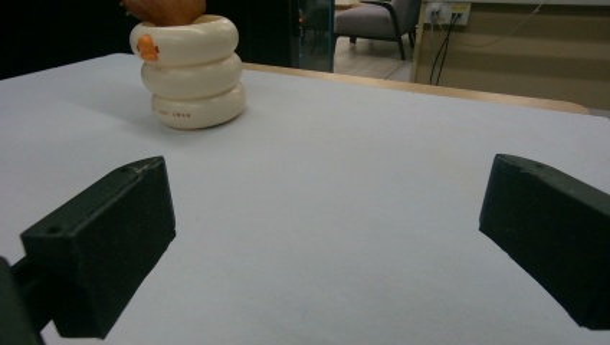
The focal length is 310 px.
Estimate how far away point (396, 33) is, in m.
3.127
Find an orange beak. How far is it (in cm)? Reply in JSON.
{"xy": [147, 48], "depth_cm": 27.5}
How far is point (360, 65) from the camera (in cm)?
312.9
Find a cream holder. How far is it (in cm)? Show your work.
Pixel: (192, 68)
Edges: (182, 26), (195, 126)
Size in pixels = √((195 − 182)² + (126 − 26)²) = 101 px
Actual size ≈ 9.2 cm
Distance from the camera = focal length × actual size / size in pixels = 310 × 9.2 / 101 = 28.2 cm
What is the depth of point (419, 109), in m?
0.358
